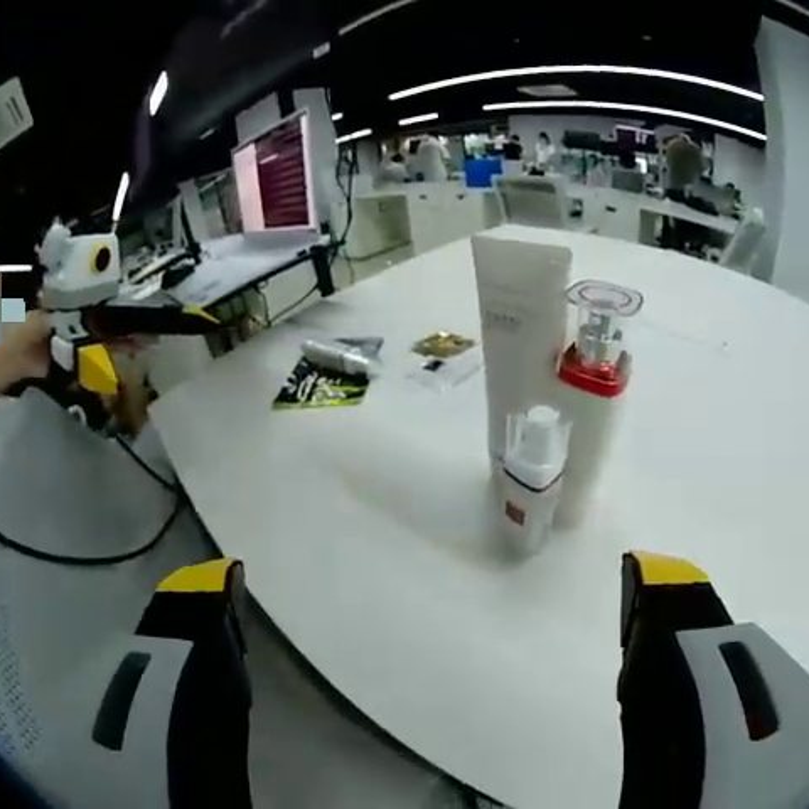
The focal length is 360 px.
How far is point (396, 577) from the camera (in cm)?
22.9
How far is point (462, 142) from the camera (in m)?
4.56
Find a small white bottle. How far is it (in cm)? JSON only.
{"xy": [536, 437], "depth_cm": 16.7}
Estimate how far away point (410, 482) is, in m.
0.30
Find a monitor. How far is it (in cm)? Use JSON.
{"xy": [272, 164], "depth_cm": 51.8}
